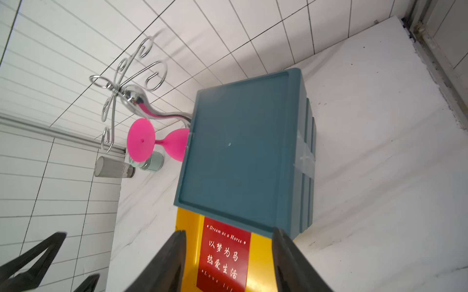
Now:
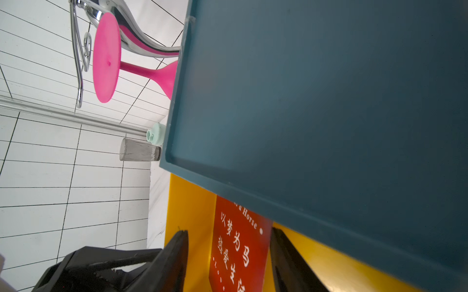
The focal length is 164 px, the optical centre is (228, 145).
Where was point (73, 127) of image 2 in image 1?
[46, 140]
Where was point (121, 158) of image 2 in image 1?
[97, 175]
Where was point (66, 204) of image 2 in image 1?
[30, 216]
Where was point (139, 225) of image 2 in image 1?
[104, 238]
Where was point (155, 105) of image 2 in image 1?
hidden
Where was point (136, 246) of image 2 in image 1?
[98, 258]
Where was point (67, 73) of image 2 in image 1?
[60, 99]
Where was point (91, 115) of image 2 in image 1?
[66, 130]
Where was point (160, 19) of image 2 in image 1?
[157, 81]
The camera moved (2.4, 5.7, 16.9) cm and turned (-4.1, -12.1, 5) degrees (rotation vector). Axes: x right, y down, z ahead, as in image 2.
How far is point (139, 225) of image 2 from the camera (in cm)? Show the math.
In image 1: (104, 238)
Lens distortion: small, but non-square pixels can throw off triangulation
Estimated depth: about 76.7 cm
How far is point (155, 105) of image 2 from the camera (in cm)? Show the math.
In image 1: hidden, so can't triangulate
Estimated depth: about 67.4 cm
